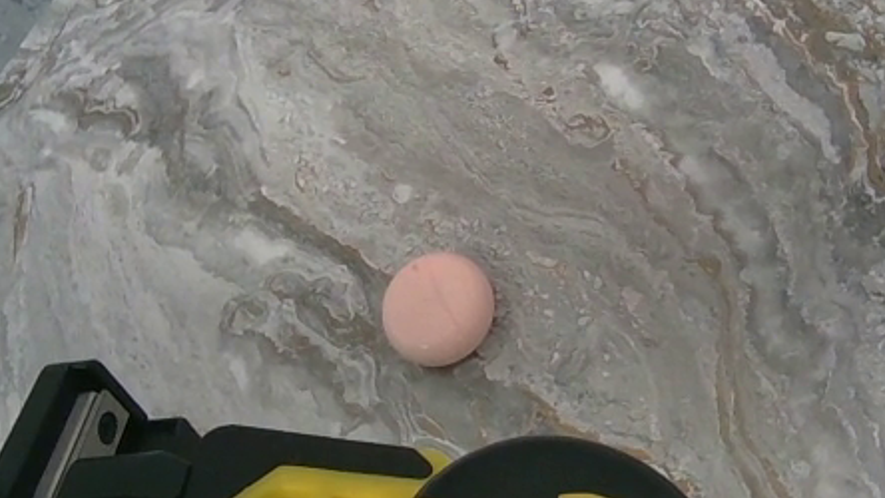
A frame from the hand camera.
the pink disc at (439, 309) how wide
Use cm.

4.8

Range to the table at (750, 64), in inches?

13.3

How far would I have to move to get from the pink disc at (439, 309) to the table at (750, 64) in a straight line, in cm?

17.2

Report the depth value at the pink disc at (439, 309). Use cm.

32.4

